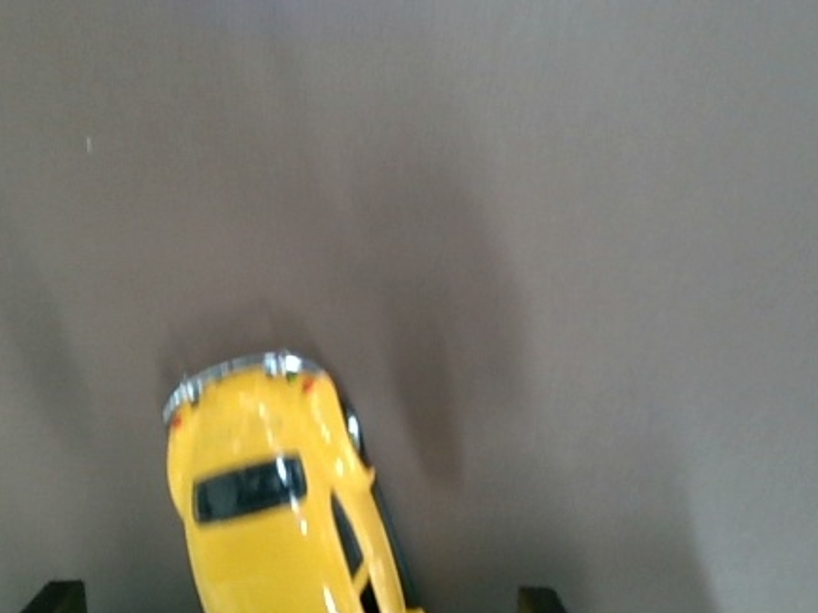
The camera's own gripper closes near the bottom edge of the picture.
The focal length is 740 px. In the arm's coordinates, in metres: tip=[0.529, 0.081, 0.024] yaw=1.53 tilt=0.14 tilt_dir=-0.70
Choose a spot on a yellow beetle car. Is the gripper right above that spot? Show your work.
Yellow beetle car: pixel (296, 579)
Going straight down, the gripper lands at: (308, 602)
Error right in the image ≈ 0.000 m
Error up in the image ≈ 0.012 m
Image right, in the arm's axes = (cos(yaw), sin(yaw)) = (cos(1.53), sin(1.53)) = (0.041, 0.999)
Image up, in the arm's axes = (-sin(yaw), cos(yaw)) = (-0.999, 0.041)
Move = error right × image right + error up × image up = 0.000 × (0.041, 0.999) + 0.012 × (-0.999, 0.041) = (-0.012, 0.000) m
Target = tip + move = (0.529, 0.081) + (-0.012, 0.000) = (0.517, 0.081) m
Length of the move = √((-0.012)² + 0.000²) = 0.012 m
Lined up (within 0.02 m)? 0.012 < 0.02, so yes
